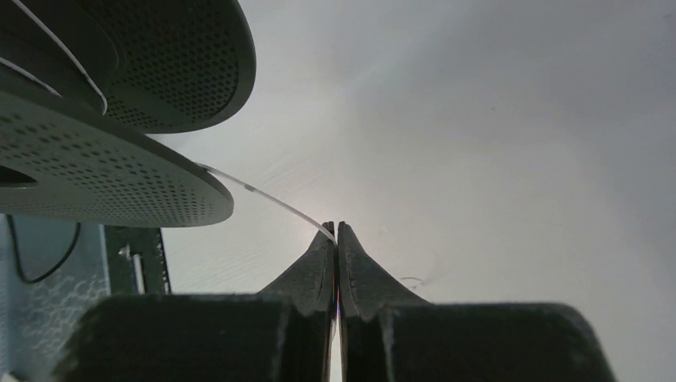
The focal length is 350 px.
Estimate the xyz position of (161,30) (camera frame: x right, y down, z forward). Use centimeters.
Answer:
(-6.5, -6.0, 12.8)

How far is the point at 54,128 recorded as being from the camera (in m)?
0.08

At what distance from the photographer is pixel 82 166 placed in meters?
0.10

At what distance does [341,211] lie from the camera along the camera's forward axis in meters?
0.32

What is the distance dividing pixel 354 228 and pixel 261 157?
13.9cm

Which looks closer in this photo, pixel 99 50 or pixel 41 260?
pixel 99 50

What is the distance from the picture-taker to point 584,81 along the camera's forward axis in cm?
23.7

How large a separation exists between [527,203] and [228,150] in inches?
12.44

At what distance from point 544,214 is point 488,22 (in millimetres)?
158

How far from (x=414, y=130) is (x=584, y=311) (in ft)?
0.58

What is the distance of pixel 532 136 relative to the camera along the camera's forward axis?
0.817 feet

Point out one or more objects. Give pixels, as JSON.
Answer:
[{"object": "cable", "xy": [270, 198]}]

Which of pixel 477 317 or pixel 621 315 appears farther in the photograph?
pixel 621 315

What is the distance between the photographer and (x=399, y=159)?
0.30 m

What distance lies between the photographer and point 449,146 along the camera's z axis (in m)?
0.28

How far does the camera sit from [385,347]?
3.3cm

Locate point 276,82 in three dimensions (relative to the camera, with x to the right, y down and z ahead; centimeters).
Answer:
(-6.8, -12.0, 38.4)

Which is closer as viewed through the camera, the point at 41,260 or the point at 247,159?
the point at 247,159
